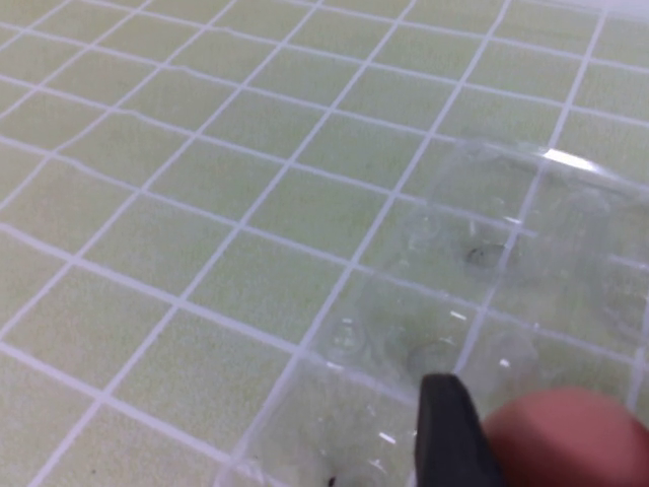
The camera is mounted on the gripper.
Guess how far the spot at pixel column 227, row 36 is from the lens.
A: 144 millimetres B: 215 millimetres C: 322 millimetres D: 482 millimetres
C: 322 millimetres
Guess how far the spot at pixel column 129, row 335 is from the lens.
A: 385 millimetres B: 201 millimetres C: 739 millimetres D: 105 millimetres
B: 201 millimetres
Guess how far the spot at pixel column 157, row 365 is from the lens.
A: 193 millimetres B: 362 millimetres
A: 193 millimetres
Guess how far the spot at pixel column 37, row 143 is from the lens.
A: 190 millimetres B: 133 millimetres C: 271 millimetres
C: 271 millimetres
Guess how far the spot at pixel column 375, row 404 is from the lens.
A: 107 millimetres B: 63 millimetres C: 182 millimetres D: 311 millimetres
C: 182 millimetres
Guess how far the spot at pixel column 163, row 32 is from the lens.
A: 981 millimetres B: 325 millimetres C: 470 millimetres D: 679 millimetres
B: 325 millimetres
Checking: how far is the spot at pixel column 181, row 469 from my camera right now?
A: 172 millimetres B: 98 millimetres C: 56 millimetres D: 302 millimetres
A: 172 millimetres
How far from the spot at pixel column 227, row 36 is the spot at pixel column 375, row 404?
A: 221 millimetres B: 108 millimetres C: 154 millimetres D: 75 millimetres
A: 221 millimetres
